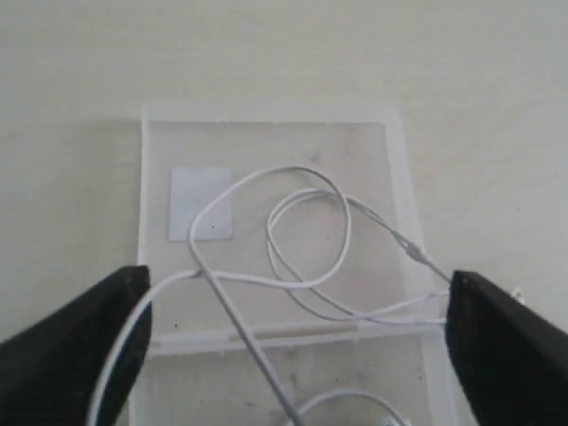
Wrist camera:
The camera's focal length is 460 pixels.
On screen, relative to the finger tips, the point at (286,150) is higher.
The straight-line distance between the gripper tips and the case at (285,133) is 4.2 inches.
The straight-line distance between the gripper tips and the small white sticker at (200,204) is 3.5 inches.
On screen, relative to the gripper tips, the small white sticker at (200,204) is higher.
